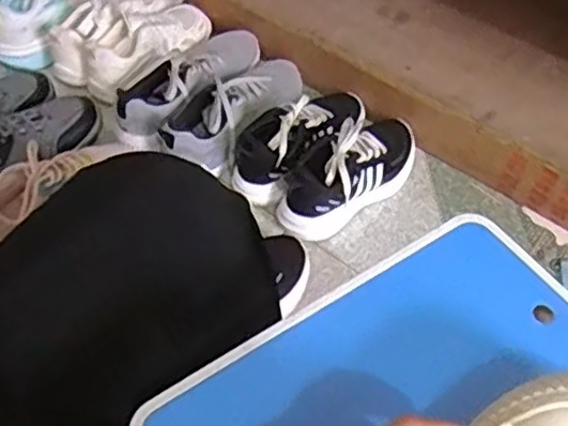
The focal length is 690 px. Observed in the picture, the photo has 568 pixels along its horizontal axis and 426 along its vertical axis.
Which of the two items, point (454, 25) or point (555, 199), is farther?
point (454, 25)

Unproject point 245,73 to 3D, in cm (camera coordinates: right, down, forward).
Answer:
(-6.2, -22.6, 111.6)

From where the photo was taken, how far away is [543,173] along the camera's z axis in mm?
926

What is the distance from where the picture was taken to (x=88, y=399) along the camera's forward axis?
41.0 cm

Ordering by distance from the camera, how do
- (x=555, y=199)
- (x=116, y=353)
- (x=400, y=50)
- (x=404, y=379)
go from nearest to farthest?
(x=404, y=379) → (x=116, y=353) → (x=555, y=199) → (x=400, y=50)

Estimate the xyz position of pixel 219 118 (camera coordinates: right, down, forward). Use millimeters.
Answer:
(-92, -136, 987)

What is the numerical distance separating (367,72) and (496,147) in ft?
0.73

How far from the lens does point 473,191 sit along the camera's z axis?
100.6 centimetres

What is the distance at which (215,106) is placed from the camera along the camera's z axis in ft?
3.25

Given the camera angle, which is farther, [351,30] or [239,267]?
[351,30]

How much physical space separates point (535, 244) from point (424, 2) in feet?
1.42

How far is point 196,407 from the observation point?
34.6 centimetres

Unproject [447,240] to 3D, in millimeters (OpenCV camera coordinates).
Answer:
(97, 16, 407)

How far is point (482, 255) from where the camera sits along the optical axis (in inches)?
15.72

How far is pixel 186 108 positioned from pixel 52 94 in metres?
0.23

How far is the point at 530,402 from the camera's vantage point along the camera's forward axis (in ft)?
0.97

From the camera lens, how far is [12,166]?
0.93 meters

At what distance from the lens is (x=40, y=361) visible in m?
0.40

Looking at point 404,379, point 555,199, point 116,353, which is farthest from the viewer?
point 555,199

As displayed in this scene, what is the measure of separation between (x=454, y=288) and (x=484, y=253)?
0.03 meters

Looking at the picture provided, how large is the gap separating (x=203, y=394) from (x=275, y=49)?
89.9 cm

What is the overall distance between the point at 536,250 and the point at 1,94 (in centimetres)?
79.8

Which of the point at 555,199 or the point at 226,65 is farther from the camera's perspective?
the point at 226,65
